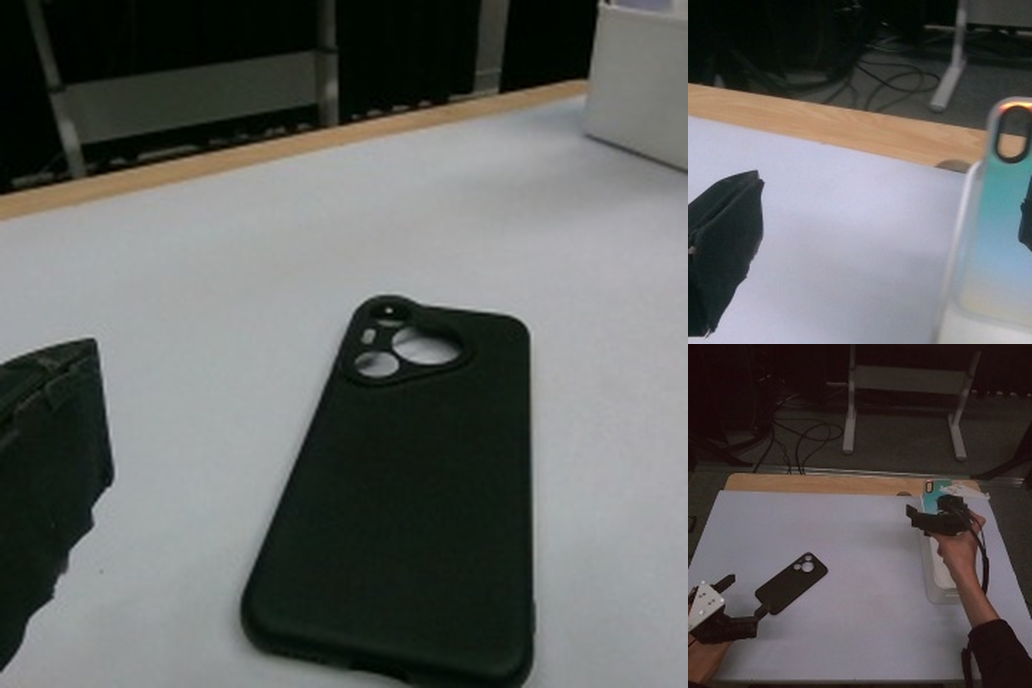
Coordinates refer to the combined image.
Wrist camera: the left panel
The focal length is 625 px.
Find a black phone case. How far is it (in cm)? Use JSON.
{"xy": [399, 486], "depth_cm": 19.8}
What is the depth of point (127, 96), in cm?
160.9
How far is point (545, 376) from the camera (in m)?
0.26
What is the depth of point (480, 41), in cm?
253.0
